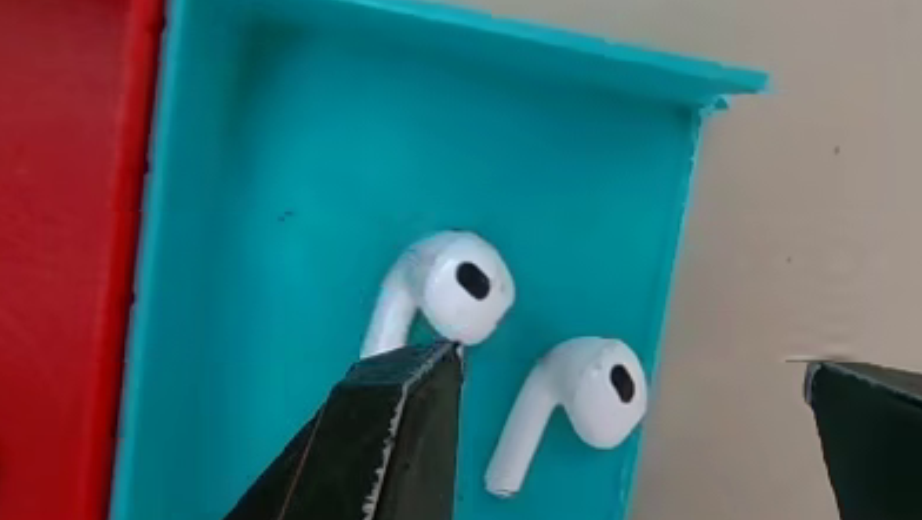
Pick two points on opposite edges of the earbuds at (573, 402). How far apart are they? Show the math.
True size ≈ 2.4 cm
Opposite edges: (501, 436), (644, 369)
Apparent size = sqrt((644 - 501)^2 + (436 - 369)^2) = 158 px
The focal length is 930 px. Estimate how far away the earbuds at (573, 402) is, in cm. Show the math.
Depth = focal length * true size / apparent size = 930 * 2.4 / 158 = 14.1 cm
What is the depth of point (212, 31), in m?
0.11
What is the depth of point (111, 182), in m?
0.13
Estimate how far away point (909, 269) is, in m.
0.15
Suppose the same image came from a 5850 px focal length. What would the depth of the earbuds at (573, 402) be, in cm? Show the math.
Depth = focal length * true size / apparent size = 5850 * 2.4 / 158 = 88.9 cm
